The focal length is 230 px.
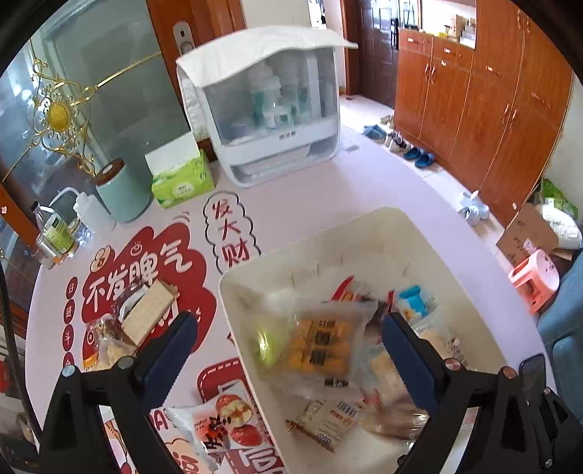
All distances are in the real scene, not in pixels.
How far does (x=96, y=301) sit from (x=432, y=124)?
7.023 ft

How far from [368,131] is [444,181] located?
0.803 m

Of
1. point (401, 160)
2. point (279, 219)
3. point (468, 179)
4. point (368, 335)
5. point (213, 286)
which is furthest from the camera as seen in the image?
point (401, 160)

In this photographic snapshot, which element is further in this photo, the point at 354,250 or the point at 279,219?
the point at 279,219

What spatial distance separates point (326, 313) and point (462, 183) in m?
1.811

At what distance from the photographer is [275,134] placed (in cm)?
38.1

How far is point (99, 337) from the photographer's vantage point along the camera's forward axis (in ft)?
0.852

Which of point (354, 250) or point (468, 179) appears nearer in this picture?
point (354, 250)

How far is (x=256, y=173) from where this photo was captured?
456mm

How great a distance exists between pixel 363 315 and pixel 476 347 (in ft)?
0.496

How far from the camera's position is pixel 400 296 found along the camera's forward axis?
0.278m

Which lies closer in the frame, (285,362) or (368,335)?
(285,362)

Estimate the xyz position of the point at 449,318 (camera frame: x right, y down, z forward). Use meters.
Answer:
(0.198, 0.098, 0.227)

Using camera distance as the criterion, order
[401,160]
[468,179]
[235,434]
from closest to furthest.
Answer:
1. [235,434]
2. [468,179]
3. [401,160]

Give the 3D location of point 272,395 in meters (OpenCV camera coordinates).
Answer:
(-0.020, 0.168, 0.206)

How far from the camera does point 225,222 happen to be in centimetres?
41.7

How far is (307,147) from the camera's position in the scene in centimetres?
45.3

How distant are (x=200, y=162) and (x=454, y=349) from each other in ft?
1.740

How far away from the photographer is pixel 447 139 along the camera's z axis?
4.523 ft

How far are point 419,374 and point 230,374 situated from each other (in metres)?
0.261

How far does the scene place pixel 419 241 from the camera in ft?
0.844

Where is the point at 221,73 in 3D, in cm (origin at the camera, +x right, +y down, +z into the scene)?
(-9.9, -23.8, 26.5)

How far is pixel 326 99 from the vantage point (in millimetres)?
384
